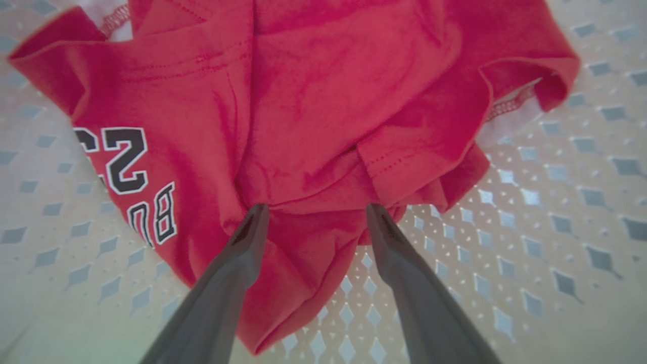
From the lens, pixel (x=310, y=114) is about 11.2cm away.
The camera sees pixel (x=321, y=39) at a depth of 10.6cm.
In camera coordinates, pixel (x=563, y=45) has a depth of 9.0cm.
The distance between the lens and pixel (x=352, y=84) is 10.8cm.
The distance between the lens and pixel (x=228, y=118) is 11.3cm.
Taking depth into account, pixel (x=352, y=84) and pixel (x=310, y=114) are 2.2cm apart.
